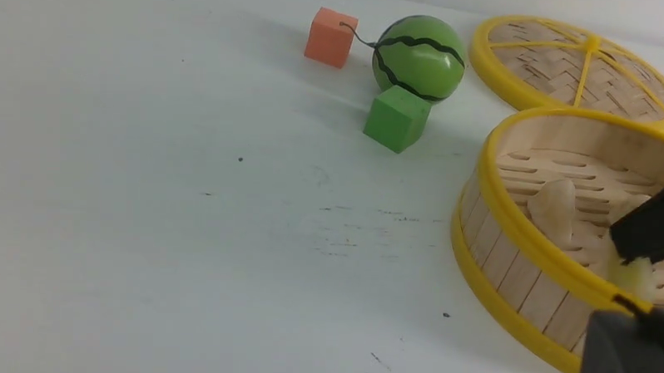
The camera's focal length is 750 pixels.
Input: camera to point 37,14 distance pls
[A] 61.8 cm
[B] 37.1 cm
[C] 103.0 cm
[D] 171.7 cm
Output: A
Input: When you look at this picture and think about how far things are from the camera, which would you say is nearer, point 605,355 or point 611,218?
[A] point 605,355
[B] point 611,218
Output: A
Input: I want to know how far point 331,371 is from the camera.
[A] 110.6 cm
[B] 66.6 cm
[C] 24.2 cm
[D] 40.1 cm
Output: D
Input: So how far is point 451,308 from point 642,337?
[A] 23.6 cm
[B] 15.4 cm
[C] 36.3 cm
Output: C
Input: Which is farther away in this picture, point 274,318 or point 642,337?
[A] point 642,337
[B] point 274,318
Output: B
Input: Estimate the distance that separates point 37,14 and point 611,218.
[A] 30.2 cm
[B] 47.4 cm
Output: B
